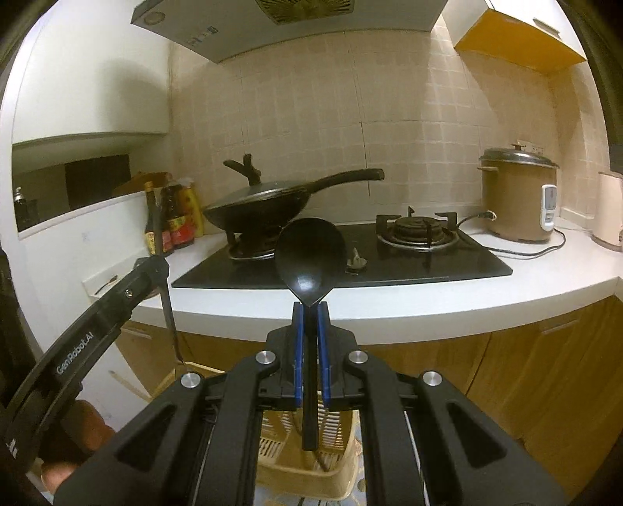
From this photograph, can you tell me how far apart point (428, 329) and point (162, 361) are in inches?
24.11

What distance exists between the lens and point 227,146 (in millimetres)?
851

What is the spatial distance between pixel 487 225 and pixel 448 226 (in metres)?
0.15

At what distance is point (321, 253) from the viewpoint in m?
0.12

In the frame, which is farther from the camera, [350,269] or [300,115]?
[300,115]

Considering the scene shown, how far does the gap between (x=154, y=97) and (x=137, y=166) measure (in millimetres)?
385

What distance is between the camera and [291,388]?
6.8cm

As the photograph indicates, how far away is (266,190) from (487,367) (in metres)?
0.60

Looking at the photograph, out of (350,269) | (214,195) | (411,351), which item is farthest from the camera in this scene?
(214,195)

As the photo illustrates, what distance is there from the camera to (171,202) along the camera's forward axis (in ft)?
2.54

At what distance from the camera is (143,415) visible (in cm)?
4.5

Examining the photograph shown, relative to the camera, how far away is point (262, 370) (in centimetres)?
7.2

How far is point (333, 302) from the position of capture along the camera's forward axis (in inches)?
14.31

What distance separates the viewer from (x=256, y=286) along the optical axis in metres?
0.44

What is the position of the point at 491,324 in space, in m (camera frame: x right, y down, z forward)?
(0.279, 0.110, 0.279)

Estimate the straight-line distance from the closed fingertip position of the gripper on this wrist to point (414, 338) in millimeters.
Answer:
251

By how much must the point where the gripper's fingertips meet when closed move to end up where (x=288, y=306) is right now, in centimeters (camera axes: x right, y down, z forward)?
(-3.4, 4.6, 24.0)

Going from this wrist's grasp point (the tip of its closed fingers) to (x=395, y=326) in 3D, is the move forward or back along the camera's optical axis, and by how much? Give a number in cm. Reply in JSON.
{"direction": "forward", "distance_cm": 17.9}

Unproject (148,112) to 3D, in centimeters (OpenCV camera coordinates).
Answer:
(-66.5, -58.2, 69.2)

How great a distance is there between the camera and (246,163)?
0.50 meters

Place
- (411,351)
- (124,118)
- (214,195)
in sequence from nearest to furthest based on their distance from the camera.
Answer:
1. (411,351)
2. (124,118)
3. (214,195)

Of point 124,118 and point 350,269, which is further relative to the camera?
point 124,118

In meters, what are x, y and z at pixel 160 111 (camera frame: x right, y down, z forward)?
(-0.650, -0.614, 0.755)

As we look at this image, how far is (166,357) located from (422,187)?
95.5 cm

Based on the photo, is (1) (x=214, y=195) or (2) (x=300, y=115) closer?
(2) (x=300, y=115)

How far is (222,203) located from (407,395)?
0.52 meters

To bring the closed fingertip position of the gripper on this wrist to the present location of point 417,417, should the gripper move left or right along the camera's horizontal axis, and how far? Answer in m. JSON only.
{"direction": "right", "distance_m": 0.034}
